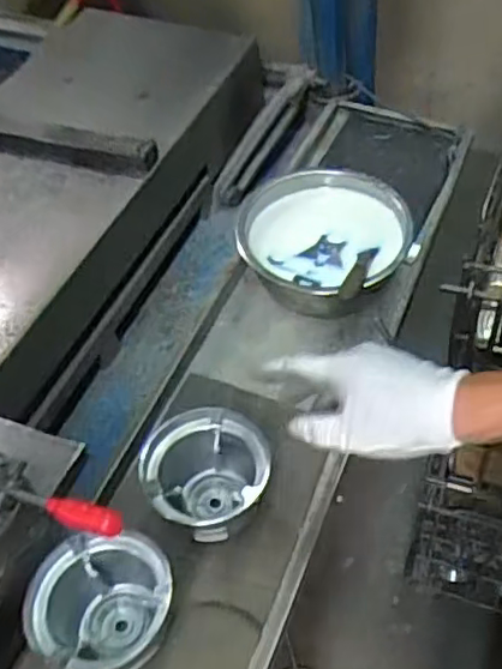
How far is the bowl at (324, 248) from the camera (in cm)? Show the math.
Endpoints: (234, 239), (413, 239)
Physical size ≈ 18.3 cm
Size in pixels = 413 − 234 = 179 px
Focal length ≈ 720 px
Distance from the camera = focal length × physical size ÷ size in pixels = 720 × 18.3 ÷ 179 = 73.6 cm
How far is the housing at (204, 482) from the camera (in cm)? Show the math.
Endpoints: (204, 407), (204, 542)
Physical size ≈ 10.7 cm
Size in pixels = 542 − 407 = 135 px
Distance from the camera = focal length × physical size ÷ size in pixels = 720 × 10.7 ÷ 135 = 57.1 cm
